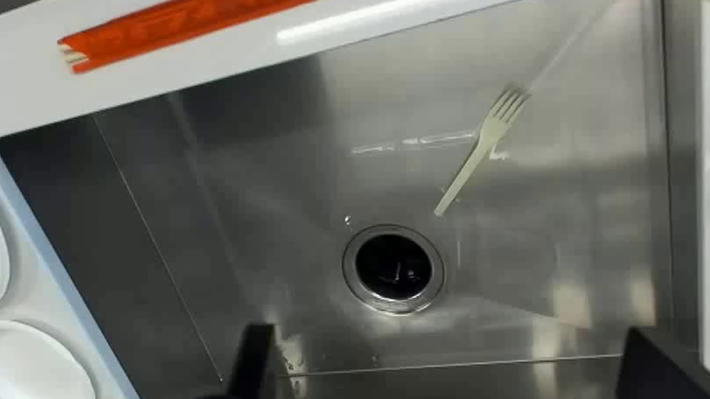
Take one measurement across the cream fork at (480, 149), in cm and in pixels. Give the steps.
True span ≈ 15.4 cm
Edges: (439, 215), (518, 88)
Apparent span = √((518 - 439)² + (215 - 88)²) = 150 px
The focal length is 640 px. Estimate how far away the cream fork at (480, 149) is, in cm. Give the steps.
Depth = focal length × true span / apparent span = 640 × 15.4 / 150 = 65.7 cm
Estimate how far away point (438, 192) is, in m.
0.677
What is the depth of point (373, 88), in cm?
62.8
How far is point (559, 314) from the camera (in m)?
0.709
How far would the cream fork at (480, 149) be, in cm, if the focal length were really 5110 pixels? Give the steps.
Depth = focal length × true span / apparent span = 5110 × 15.4 / 150 = 524.6 cm
